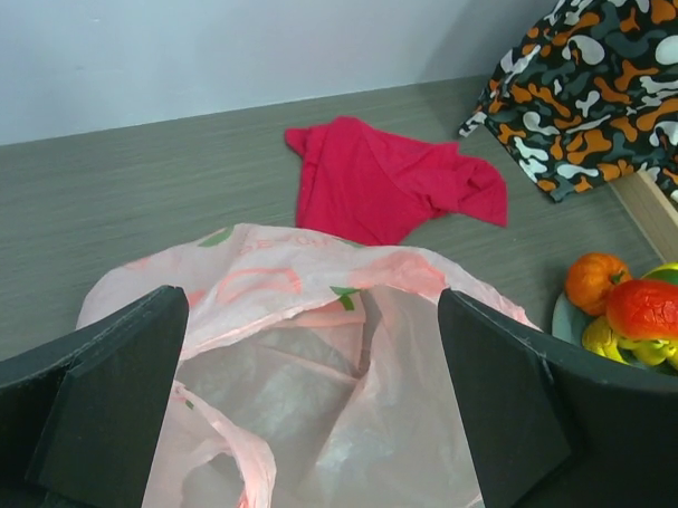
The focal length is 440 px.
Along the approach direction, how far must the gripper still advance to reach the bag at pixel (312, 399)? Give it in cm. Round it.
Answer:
10
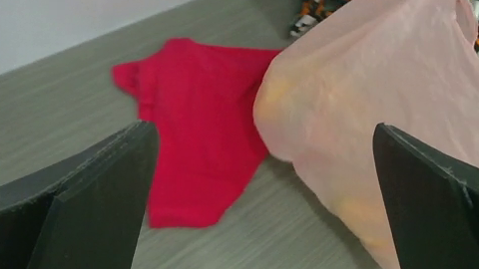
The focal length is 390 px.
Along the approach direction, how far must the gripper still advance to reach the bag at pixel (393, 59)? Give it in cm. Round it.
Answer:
13
